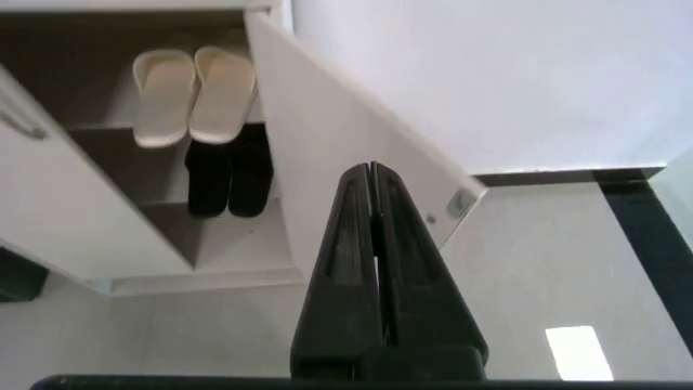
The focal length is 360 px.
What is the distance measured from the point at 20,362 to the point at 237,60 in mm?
993

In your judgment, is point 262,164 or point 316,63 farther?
point 262,164

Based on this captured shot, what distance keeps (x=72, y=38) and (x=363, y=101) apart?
2.086 ft

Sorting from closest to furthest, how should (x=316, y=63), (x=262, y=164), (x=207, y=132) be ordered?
(x=316, y=63), (x=207, y=132), (x=262, y=164)

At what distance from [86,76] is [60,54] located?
0.075 m

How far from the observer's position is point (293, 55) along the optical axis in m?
0.321

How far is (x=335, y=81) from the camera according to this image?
0.951 ft

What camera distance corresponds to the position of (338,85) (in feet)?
0.943

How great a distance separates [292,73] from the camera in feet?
1.126

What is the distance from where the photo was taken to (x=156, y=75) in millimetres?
566

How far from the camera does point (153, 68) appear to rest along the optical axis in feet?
1.870

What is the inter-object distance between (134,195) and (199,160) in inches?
6.24

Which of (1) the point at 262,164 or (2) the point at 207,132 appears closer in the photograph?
(2) the point at 207,132

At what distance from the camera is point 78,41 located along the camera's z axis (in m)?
0.616

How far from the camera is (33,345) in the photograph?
934 millimetres

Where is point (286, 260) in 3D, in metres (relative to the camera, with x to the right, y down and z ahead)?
(-0.162, 0.188, 0.990)

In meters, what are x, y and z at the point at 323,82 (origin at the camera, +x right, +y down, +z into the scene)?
(-0.018, -0.096, 0.306)
